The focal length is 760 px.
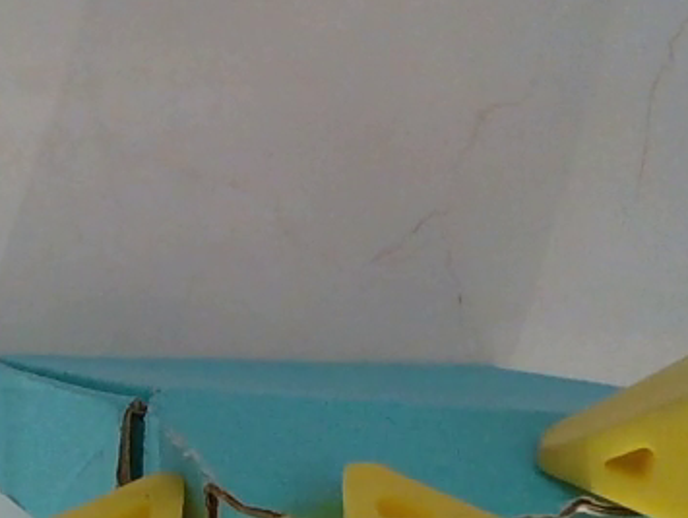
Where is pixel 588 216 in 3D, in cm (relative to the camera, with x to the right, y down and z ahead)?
(10.7, -1.9, 35.3)

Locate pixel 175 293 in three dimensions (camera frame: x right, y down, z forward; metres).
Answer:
(-0.054, 0.011, 0.238)

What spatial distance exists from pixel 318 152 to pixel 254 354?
7.5 centimetres

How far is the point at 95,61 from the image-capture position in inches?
8.86

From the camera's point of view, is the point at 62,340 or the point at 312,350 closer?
the point at 62,340

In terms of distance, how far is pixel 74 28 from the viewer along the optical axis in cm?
22.1

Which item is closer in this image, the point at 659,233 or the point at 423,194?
the point at 423,194

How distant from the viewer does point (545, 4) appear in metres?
0.344

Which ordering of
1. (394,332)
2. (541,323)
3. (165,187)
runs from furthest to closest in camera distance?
(541,323) > (394,332) > (165,187)

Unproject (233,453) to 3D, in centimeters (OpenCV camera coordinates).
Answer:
(-1.5, 2.6, 10.2)

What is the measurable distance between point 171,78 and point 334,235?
79 mm

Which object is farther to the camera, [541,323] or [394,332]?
[541,323]

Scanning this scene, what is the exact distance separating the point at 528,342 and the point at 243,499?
25.0cm

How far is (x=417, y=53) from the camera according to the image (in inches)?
11.81

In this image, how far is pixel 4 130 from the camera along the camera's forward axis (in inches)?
8.21

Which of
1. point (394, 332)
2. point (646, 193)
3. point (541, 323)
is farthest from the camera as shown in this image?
point (646, 193)

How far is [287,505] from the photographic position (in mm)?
97

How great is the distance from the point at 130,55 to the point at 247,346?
0.101 metres

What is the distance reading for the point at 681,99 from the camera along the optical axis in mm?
398

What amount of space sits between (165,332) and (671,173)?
0.272 m

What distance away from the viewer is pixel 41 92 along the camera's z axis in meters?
0.215

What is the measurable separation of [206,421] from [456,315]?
8.21 inches

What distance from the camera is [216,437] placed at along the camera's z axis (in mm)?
104
